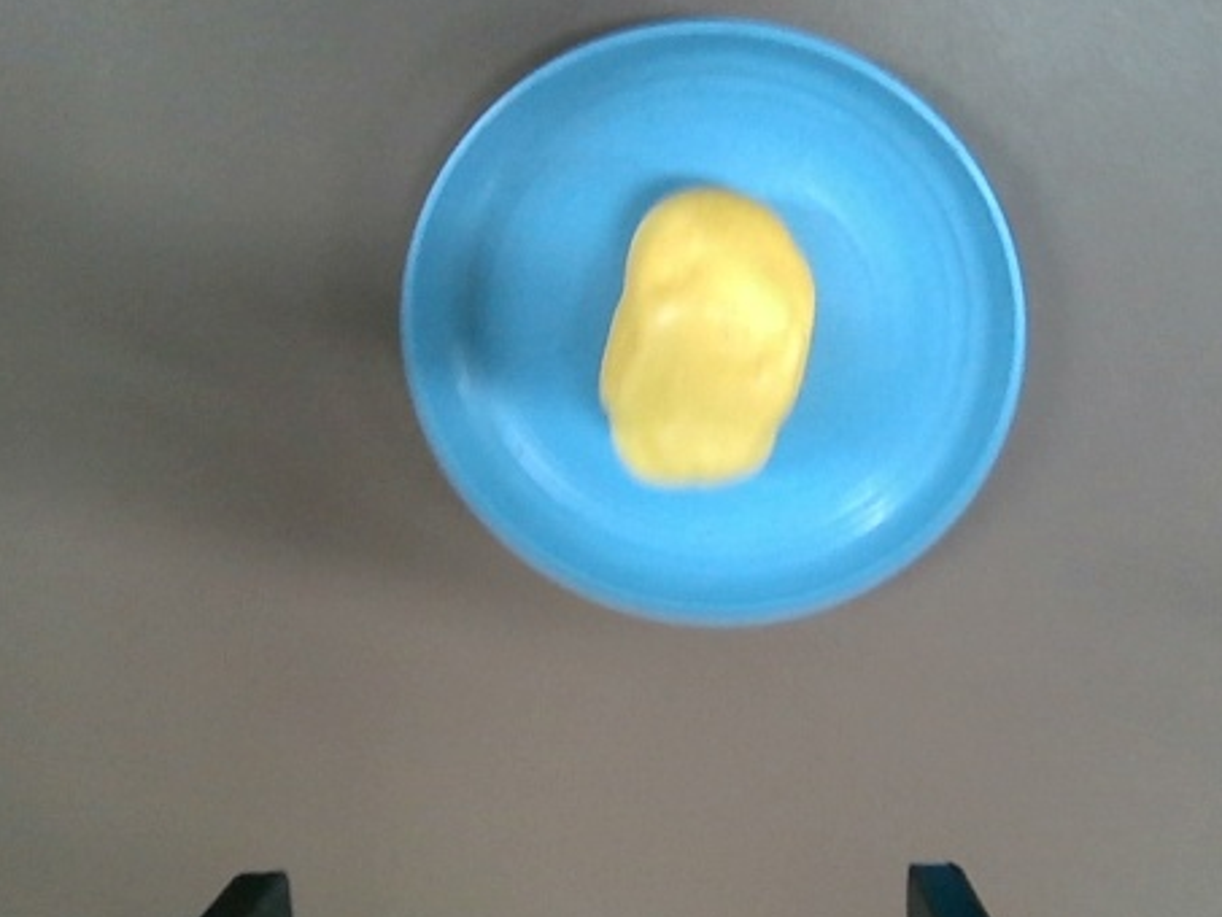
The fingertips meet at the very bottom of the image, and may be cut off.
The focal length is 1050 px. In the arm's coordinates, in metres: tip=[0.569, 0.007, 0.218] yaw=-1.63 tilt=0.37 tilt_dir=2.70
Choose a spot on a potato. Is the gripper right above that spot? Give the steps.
Potato: pixel (710, 335)
Going straight down, the gripper lands at: (706, 463)
Error right in the image ≈ 0.002 m
Error up in the image ≈ 0.039 m
Image right, in the arm's axes = (cos(yaw), sin(yaw)) = (cos(-1.63), sin(-1.63)) = (-0.059, -0.998)
Image up, in the arm's axes = (-sin(yaw), cos(yaw)) = (0.998, -0.059)
Move = error right × image right + error up × image up = 0.002 × (-0.059, -0.998) + 0.039 × (0.998, -0.059) = (0.039, -0.004) m
Goal = tip + move = (0.569, 0.007) + (0.039, -0.004) = (0.608, 0.003) m
Distance to move = √(0.039² + (-0.004)²) = 0.039 m
Lined up (within 0.02 m)? 0.039 ≥ 0.02, so no
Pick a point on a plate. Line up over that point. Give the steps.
Plate: pixel (894, 192)
Going straight down, the gripper lands at: (706, 463)
Error right in the image ≈ 0.052 m
Error up in the image ≈ 0.071 m
Image right, in the arm's axes = (cos(yaw), sin(yaw)) = (cos(-1.63), sin(-1.63)) = (-0.059, -0.998)
Image up, in the arm's axes = (-sin(yaw), cos(yaw)) = (0.998, -0.059)
Move = error right × image right + error up × image up = 0.052 × (-0.059, -0.998) + 0.071 × (0.998, -0.059) = (0.068, -0.056) m
Goal = tip + move = (0.569, 0.007) + (0.068, -0.056) = (0.637, -0.049) m
Distance to move = √(0.068² + (-0.056)²) = 0.088 m
Lined up before moving (within 0.02 m)? 0.088 ≥ 0.02, so no
